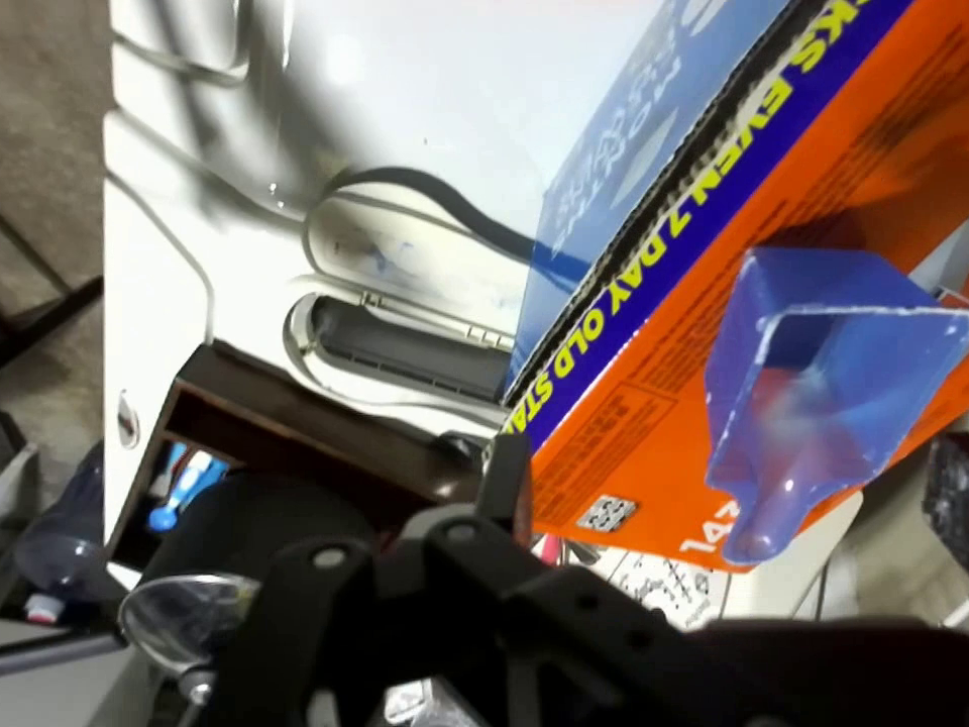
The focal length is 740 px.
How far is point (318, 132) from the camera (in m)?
0.528
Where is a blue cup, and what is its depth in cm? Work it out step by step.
Position in the image: (824, 384)
Endpoints: (725, 559), (884, 260)
Size in pixels = sqrt((884 - 725)^2 + (559 - 260)^2) = 339 px
True size: about 11.8 cm
Depth = focal length * true size / size in pixels = 740 * 11.8 / 339 = 25.8 cm
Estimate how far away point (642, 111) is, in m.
0.349
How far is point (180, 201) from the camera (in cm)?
58.3
